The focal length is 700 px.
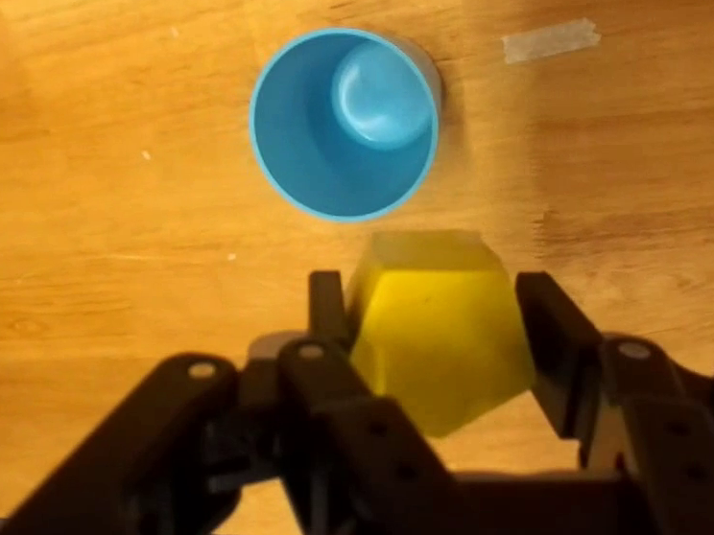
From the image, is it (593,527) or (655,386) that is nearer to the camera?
(593,527)

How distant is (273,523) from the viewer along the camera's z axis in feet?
1.695

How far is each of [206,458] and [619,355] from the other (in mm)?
74

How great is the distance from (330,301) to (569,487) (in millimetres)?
65

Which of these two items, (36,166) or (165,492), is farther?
(36,166)

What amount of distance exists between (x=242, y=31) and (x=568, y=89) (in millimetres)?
169

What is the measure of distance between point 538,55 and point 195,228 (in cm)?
21.9

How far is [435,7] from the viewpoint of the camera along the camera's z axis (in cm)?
34.4

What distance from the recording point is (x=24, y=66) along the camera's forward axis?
41.7 cm

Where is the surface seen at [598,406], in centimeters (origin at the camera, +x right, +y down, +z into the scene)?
(4.2, 2.4, 12.6)

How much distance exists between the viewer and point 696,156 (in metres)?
0.341

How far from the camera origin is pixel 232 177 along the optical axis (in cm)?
40.7

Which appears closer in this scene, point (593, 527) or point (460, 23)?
point (593, 527)

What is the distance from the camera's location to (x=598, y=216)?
36.3 cm

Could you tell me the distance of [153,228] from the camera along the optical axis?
0.436m

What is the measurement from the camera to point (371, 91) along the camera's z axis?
361 mm

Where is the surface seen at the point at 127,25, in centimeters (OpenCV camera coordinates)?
(-13.0, -13.7, 38.8)

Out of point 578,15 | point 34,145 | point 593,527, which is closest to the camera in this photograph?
point 593,527

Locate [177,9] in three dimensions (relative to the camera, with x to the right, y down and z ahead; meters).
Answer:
(-0.098, -0.141, 0.376)

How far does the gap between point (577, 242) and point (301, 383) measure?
28.4cm

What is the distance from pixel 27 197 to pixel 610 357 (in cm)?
42.2

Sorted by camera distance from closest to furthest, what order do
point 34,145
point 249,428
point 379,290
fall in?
point 249,428
point 379,290
point 34,145

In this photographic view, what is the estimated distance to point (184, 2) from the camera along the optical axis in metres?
0.374
